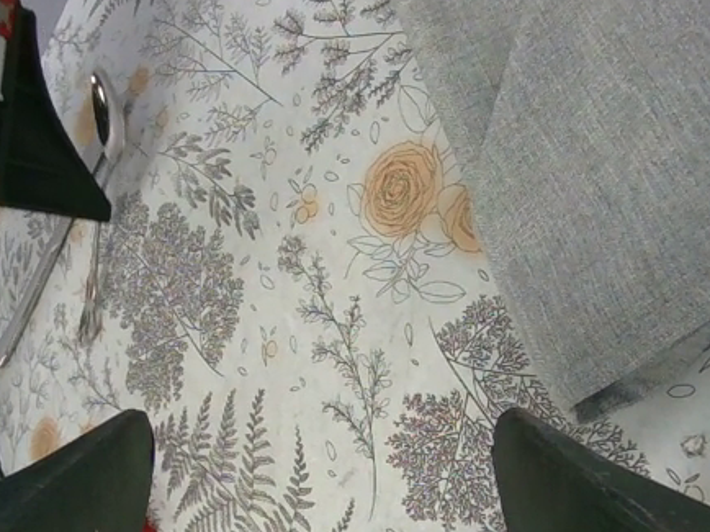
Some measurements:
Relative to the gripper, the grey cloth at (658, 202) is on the right.
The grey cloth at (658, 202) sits 0.193 metres from the camera.
